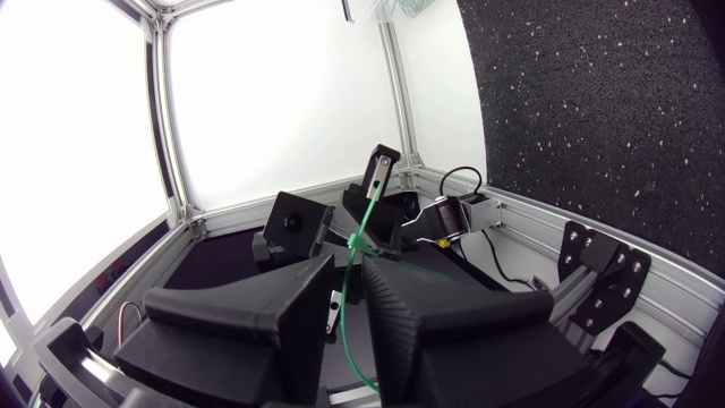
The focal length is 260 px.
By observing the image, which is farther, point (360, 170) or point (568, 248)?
point (360, 170)

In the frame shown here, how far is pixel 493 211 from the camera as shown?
44.3 cm

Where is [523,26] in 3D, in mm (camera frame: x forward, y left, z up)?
(272, -268, 257)

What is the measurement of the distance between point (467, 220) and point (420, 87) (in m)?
0.415

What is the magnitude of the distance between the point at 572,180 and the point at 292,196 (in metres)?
0.380

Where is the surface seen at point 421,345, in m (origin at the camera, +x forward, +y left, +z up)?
(0.037, -0.012, -0.026)

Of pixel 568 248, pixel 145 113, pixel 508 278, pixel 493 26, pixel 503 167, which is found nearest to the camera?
pixel 568 248

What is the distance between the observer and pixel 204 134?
685mm

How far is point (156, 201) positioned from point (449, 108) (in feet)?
2.723

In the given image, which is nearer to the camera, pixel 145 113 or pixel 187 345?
pixel 187 345

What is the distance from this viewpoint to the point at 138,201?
1.637ft

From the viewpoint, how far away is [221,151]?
0.709 metres

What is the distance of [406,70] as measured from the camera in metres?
0.726

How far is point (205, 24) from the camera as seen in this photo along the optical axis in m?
0.603

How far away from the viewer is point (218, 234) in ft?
2.362

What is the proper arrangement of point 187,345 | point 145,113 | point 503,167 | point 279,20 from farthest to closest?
point 279,20 > point 145,113 > point 503,167 > point 187,345

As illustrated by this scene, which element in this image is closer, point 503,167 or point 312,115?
point 503,167

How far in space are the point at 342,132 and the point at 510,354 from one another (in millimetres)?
785

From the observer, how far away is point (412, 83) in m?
0.711

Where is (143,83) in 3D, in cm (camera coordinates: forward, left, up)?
(52.5, 61.9, 32.0)

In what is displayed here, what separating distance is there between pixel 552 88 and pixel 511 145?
142 mm

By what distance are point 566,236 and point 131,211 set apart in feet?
2.876

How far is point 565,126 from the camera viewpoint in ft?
0.876
